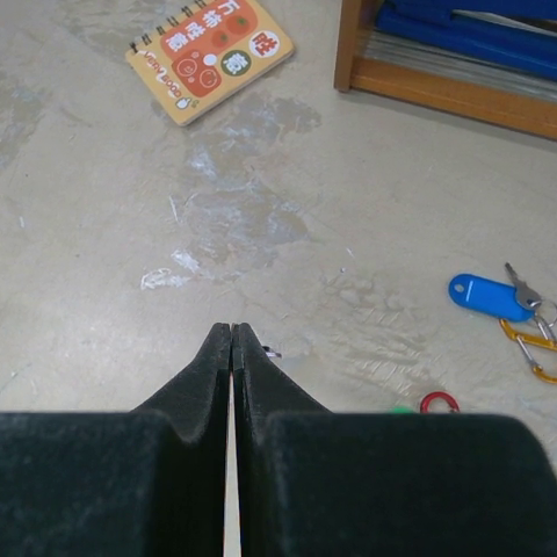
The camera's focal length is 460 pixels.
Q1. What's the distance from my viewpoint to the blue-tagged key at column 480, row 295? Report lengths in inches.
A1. It's roughly 10.7 inches from the lens.

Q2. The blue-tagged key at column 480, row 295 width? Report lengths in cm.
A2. Approximately 2.0 centimetres.

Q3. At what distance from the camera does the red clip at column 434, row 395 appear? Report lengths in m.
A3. 0.261 metres, roughly.

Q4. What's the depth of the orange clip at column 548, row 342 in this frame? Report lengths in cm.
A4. It's about 26.2 centimetres away.

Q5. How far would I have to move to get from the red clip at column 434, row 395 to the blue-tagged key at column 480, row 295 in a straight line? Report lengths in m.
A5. Best guess: 0.067 metres.

